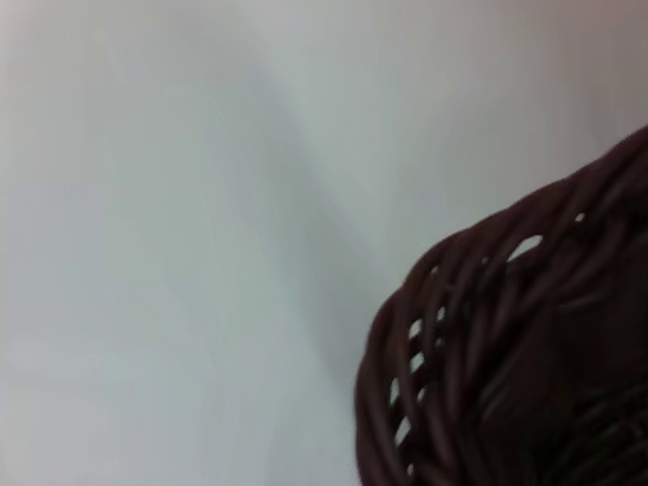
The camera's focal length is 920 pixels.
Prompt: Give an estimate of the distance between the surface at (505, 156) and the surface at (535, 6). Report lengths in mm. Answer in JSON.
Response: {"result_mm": 40}

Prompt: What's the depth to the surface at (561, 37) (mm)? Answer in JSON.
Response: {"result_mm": 244}

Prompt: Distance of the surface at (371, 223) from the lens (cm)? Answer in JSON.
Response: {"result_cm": 24.4}

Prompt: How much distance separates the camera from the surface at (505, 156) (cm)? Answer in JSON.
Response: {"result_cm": 24.2}

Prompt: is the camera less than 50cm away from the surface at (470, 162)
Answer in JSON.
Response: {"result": true}

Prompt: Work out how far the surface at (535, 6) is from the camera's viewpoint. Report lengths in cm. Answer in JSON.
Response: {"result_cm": 24.5}

